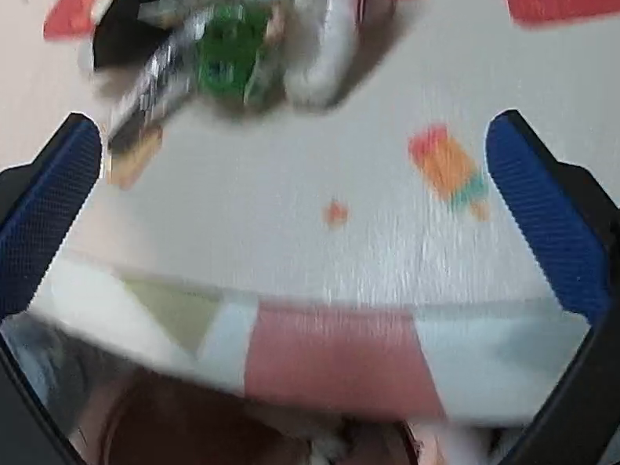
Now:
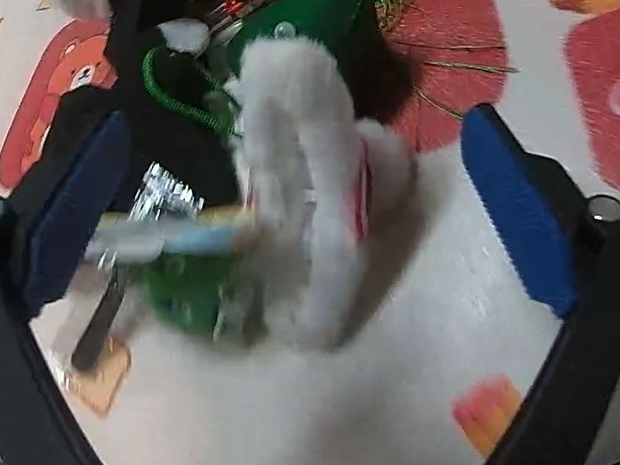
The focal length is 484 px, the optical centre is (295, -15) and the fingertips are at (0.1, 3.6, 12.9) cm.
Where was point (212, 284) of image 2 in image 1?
[253, 49]
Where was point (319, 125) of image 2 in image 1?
out of view
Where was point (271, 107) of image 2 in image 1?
out of view
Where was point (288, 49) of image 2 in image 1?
out of view
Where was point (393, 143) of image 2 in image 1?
out of view
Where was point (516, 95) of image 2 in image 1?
out of view
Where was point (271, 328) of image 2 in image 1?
[286, 88]
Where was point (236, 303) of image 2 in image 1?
[265, 69]
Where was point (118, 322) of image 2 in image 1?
[160, 107]
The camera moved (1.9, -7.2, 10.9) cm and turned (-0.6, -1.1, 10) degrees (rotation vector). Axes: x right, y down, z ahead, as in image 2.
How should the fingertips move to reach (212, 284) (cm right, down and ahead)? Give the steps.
In image 1: (253, 49)
Lens distortion: too large to triangulate
Estimated depth ≈ 15.0 cm
Right of the camera ≈ -3.0 cm
Down from the camera ≈ 10.9 cm
Offset = (right, down, depth) − fingertips = (-3.0, 10.9, 15.0) − (0.1, 3.6, 12.9) = (-3.1, 7.3, 2.1) cm
Would the fingertips close on that exact spot? no
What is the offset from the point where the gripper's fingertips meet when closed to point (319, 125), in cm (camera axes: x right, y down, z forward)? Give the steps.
In image 1: out of view, so can't triangulate
Estimated depth ≈ 13.6 cm
Right of the camera ≈ 0.7 cm
Down from the camera ≈ 4.1 cm
Offset = (right, down, depth) − fingertips = (0.7, 4.1, 13.6) − (0.1, 3.6, 12.9) = (0.6, 0.5, 0.7) cm
Would the fingertips close on that exact spot? maybe
